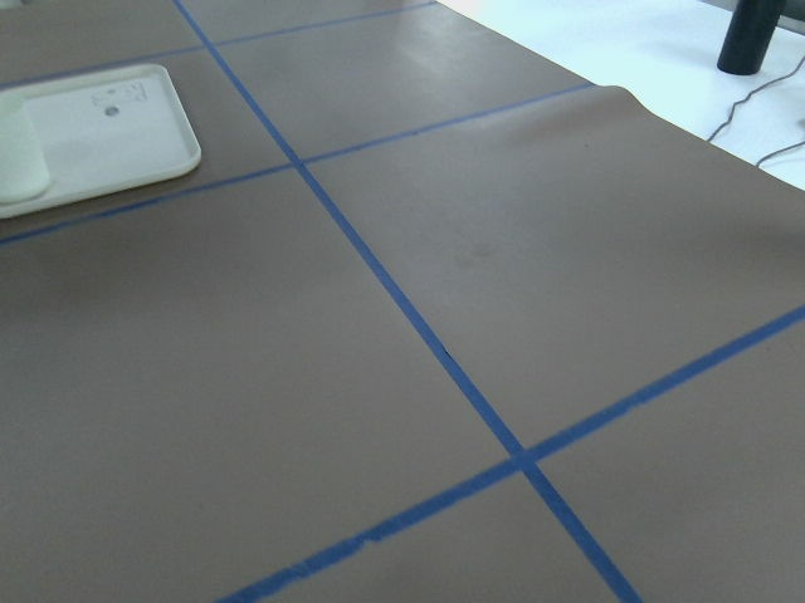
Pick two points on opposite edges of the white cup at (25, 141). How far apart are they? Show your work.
True size ≈ 8.6 cm
Edge pixels: (25, 107), (25, 199)
Apparent size = 199 - 107 = 92 px
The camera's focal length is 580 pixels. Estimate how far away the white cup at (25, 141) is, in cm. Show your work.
Depth = focal length * true size / apparent size = 580 * 8.6 / 92 = 54.2 cm
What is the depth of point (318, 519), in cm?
32.1
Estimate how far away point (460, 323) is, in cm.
43.0
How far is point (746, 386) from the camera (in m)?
0.380
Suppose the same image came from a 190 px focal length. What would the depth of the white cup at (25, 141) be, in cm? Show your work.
Depth = focal length * true size / apparent size = 190 * 8.6 / 92 = 17.8 cm
